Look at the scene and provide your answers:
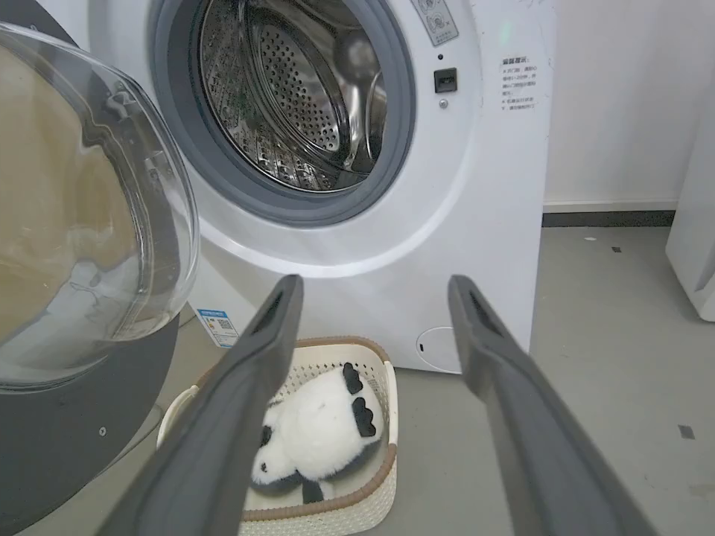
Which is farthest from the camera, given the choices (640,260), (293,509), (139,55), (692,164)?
(640,260)

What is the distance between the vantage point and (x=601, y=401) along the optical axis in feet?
1.801

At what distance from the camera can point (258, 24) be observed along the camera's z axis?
2.388 feet

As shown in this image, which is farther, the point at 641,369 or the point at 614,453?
the point at 641,369

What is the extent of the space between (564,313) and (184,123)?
72.8 centimetres

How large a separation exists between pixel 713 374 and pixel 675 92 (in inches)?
20.89

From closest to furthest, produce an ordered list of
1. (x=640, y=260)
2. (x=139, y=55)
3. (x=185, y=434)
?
(x=185, y=434) < (x=139, y=55) < (x=640, y=260)

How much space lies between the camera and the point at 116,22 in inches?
17.00

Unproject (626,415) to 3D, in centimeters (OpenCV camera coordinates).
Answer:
(39.9, 21.9, 52.3)

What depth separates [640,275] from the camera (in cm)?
73.5

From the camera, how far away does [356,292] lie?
0.555 meters

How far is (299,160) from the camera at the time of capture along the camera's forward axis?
2.782ft

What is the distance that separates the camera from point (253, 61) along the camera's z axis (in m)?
0.770

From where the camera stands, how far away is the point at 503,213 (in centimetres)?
40.9

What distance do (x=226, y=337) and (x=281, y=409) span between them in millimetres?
270

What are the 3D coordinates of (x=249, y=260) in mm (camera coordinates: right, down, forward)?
(-171, -12, 584)

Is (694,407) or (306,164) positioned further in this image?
(306,164)

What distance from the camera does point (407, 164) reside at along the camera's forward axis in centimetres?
43.0

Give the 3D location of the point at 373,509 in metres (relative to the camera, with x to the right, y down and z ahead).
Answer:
(0.018, 0.280, 0.422)

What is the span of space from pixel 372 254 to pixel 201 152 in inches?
10.95

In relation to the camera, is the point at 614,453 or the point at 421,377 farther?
the point at 421,377

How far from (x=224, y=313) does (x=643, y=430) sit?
700mm

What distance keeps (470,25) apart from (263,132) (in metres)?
0.562
